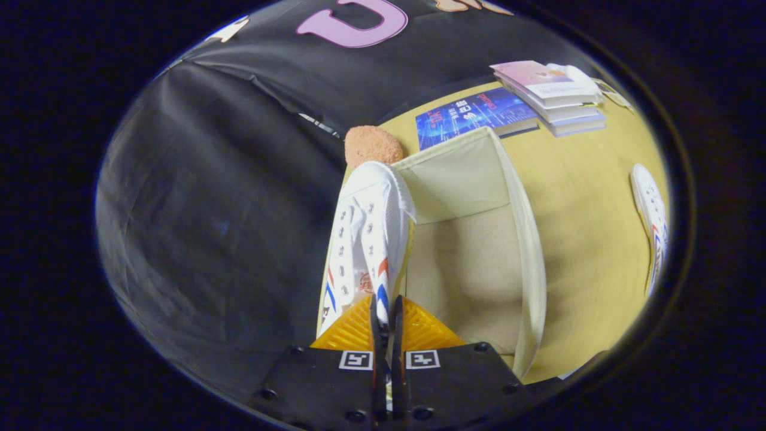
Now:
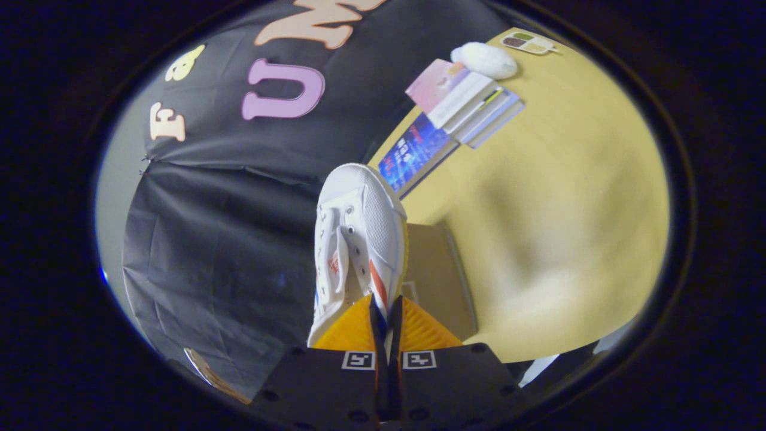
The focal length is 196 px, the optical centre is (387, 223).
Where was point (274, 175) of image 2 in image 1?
[279, 98]
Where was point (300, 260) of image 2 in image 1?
[257, 199]
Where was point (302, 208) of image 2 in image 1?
[289, 138]
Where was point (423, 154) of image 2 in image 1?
[496, 117]
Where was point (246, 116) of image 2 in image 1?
[300, 29]
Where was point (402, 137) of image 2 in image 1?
[463, 100]
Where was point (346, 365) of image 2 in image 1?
on the gripper
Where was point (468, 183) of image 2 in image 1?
[543, 164]
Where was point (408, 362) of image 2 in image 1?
on the gripper
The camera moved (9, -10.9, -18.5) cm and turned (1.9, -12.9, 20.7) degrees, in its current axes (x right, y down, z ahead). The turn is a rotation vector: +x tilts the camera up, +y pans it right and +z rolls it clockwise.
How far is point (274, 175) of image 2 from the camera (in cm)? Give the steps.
Same point in image 1: (279, 98)
Lens distortion: too large to triangulate
Depth ≈ 81.4 cm
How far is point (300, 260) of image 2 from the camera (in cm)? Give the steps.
Same point in image 1: (257, 199)
Lens distortion: too large to triangulate
Depth ≈ 75.3 cm
